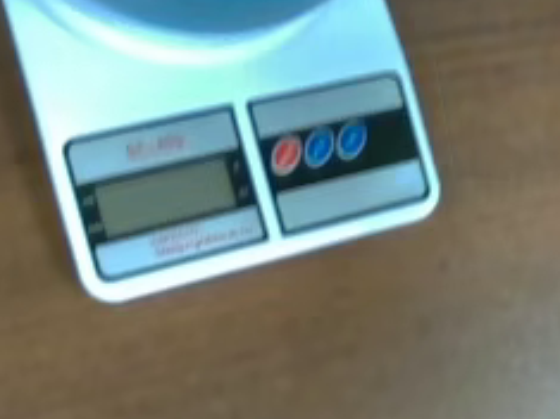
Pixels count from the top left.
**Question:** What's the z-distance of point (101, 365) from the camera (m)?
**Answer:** Point (101, 365) sits about 0.295m away.

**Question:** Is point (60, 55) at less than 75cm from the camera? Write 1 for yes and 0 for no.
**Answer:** 1

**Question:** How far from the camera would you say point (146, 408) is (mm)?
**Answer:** Roughly 294mm from the viewpoint.

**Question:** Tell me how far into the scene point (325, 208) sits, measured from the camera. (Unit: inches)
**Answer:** 12.5in.

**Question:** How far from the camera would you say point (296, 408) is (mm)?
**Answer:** It's about 307mm away.

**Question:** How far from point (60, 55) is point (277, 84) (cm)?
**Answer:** ~8.5cm

